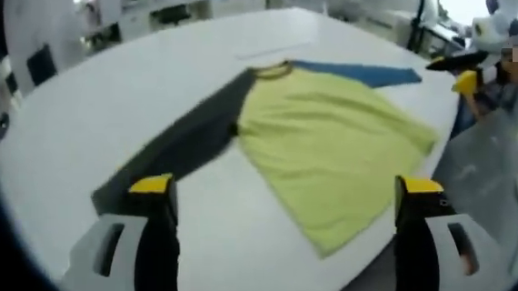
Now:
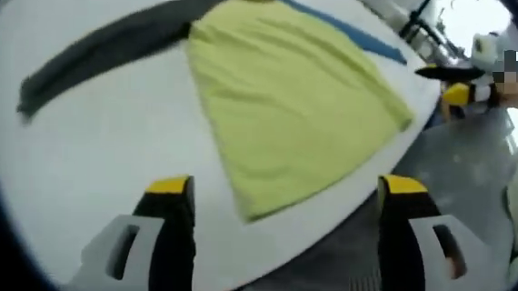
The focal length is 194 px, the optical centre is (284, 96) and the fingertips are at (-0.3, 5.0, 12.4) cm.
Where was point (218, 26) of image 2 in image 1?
[258, 118]
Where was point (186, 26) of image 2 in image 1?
[234, 127]
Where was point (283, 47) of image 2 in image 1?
[316, 119]
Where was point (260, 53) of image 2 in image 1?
[299, 132]
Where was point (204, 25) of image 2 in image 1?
[247, 121]
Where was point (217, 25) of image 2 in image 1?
[256, 117]
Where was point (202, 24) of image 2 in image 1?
[244, 120]
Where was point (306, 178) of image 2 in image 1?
[357, 220]
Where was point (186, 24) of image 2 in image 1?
[232, 124]
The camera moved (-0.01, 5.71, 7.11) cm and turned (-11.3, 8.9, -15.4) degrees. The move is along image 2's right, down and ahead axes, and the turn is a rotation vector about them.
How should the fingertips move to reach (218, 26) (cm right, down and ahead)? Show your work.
Match in image 1: (258, 118)
Lens distortion: too large to triangulate
Estimated depth ~ 26.9 cm
Right of the camera ~ -10.0 cm
Down from the camera ~ -10.7 cm
From the fingertips = (right, down, depth) - fingertips = (-10.0, -10.7, 26.9) - (-0.3, 5.0, 12.4) = (-9.7, -15.7, 14.5) cm
Is that point where the fingertips would close? no
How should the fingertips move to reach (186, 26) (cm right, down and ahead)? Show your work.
Match in image 1: (234, 127)
Lens distortion: too large to triangulate
Estimated depth ~ 23.8 cm
Right of the camera ~ -13.9 cm
Down from the camera ~ -10.0 cm
From the fingertips = (right, down, depth) - fingertips = (-13.9, -10.0, 23.8) - (-0.3, 5.0, 12.4) = (-13.6, -15.0, 11.4) cm
Is that point where the fingertips would close? no
